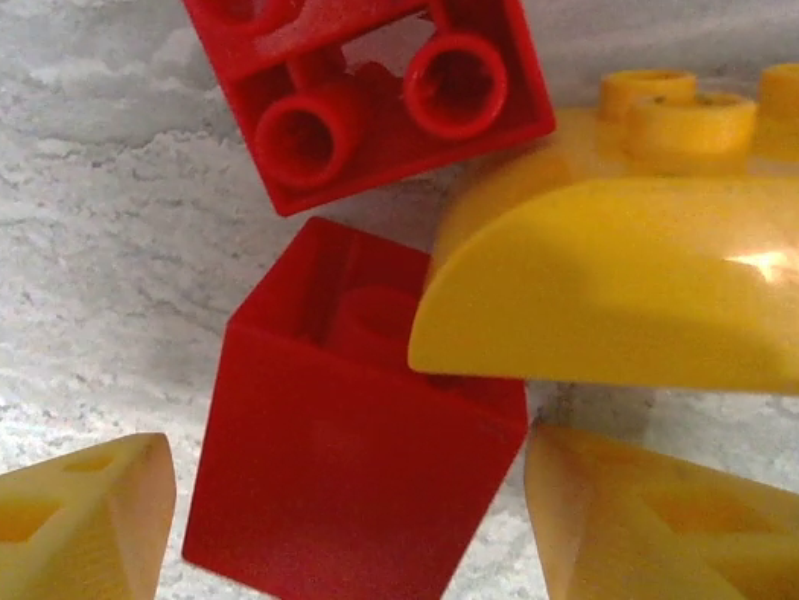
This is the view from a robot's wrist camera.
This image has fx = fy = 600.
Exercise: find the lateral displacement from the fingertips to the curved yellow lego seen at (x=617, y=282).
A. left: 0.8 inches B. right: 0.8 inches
B
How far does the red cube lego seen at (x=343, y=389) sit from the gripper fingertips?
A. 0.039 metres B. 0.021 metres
A
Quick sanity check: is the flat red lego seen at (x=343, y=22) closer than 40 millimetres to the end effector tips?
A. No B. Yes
A
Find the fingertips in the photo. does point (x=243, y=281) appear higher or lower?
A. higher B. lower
A
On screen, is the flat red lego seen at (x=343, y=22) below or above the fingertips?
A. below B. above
B
